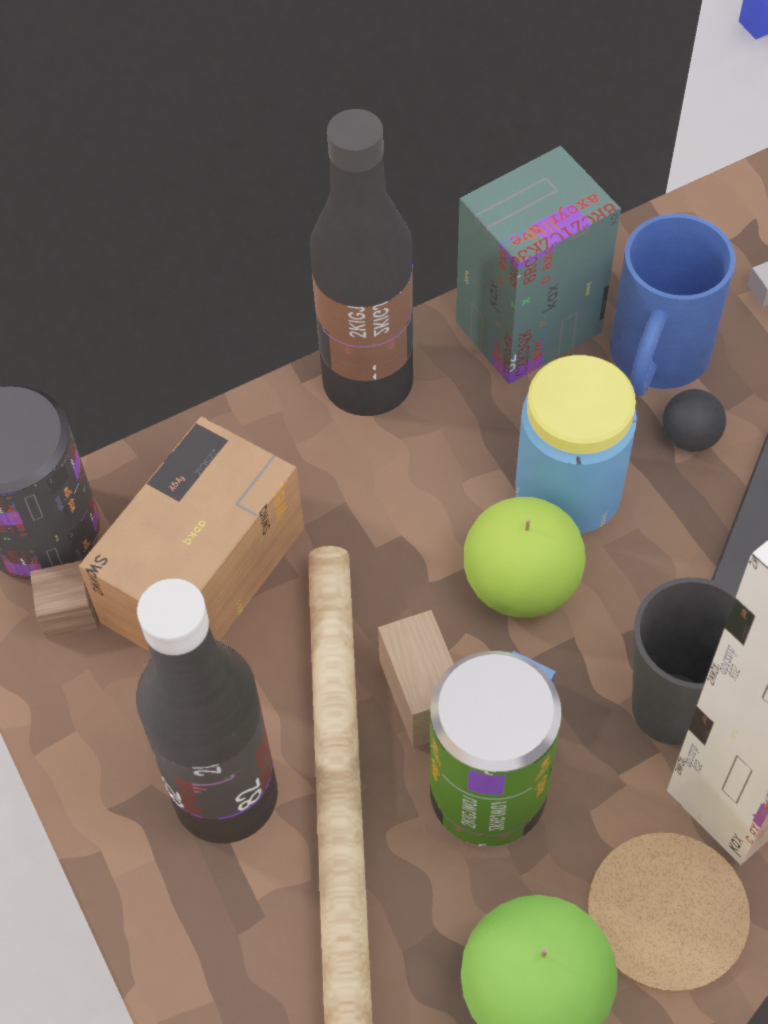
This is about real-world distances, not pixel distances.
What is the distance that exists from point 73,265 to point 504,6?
437mm

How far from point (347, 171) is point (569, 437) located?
19.3 centimetres

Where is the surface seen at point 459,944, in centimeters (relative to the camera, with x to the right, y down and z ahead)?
(4.1, 23.4, 88.0)

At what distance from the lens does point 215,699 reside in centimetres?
77.7

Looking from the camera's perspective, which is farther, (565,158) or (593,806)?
(565,158)

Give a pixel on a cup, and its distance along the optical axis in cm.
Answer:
(679, 649), 93.2 cm

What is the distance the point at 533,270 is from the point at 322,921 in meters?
0.398

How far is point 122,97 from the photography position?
1278 mm

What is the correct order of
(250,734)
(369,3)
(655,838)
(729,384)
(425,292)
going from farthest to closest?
(425,292) > (369,3) > (729,384) > (655,838) > (250,734)

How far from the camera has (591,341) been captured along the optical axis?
3.550 ft

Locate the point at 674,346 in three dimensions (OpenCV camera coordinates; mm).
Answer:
(182, -104, 1021)

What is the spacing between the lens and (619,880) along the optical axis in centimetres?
89.2

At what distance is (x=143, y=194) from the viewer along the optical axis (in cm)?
137.5

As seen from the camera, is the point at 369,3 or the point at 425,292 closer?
the point at 369,3

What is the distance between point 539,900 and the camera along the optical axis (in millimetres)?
829

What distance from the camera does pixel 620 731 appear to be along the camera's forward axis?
941mm

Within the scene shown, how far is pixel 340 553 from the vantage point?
3.208 ft

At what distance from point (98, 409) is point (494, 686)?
0.845 m
